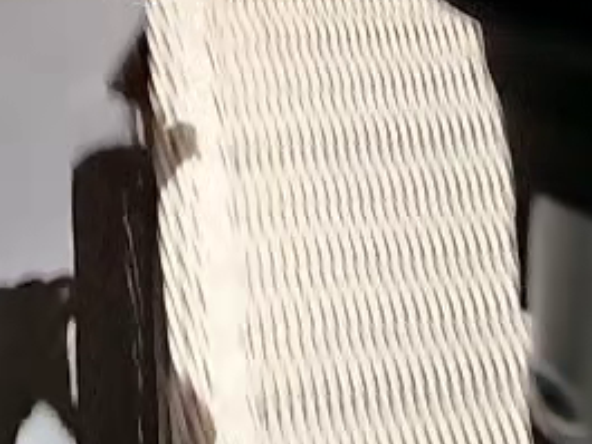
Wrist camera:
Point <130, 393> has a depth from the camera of 54.1cm.
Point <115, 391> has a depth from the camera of 53.6cm.
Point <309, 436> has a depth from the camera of 43.9cm.
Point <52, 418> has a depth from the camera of 51.0cm.
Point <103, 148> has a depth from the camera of 60.1cm.
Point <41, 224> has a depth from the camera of 55.2cm.
